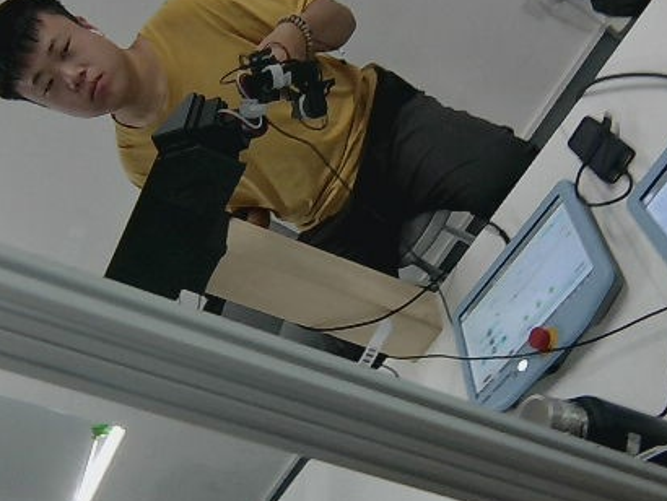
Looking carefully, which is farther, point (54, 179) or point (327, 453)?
point (54, 179)

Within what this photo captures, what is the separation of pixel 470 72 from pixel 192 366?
83.56 inches

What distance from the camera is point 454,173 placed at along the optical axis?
52.66 inches

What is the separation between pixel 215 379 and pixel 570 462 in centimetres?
23.9

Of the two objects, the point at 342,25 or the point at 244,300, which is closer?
the point at 244,300

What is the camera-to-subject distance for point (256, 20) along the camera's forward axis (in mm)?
1471

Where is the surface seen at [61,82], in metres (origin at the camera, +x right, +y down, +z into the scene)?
(-0.525, -0.325, 1.458)

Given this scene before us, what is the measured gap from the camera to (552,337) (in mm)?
941

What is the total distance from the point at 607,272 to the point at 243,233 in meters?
0.565

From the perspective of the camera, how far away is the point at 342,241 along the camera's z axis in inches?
64.21

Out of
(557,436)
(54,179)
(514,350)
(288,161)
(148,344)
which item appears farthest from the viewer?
(54,179)

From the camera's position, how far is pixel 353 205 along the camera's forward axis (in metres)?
1.585

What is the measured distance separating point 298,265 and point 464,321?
27.8cm

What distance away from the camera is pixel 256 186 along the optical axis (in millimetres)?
1599

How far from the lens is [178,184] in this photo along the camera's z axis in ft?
3.561

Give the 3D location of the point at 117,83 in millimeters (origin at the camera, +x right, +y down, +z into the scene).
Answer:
(-418, -324, 1466)

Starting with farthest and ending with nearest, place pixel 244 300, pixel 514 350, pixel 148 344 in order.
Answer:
pixel 244 300 > pixel 514 350 > pixel 148 344

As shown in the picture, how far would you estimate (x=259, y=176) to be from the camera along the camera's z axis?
1.581 m

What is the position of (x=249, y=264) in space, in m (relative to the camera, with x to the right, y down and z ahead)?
(-0.131, 0.022, 1.182)

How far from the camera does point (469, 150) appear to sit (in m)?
1.329

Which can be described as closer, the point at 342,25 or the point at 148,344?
the point at 148,344

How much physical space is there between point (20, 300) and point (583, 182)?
0.821 meters
